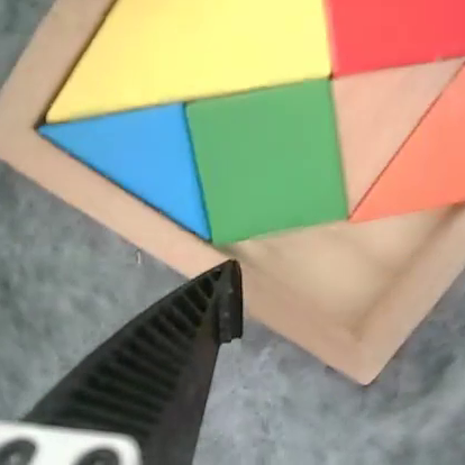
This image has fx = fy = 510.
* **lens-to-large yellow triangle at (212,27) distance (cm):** 11.9
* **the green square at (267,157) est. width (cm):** 3.6
